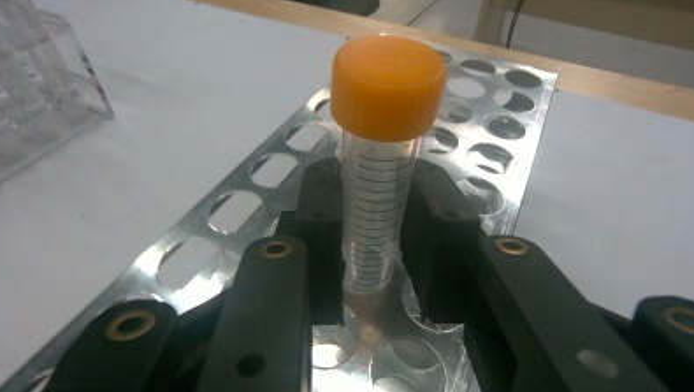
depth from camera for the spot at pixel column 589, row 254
8.4 in
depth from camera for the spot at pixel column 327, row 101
7.1 in
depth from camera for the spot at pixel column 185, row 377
2.4 in
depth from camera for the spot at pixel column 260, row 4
19.5 in
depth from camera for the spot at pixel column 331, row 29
17.5 in
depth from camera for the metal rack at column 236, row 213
5.2 in
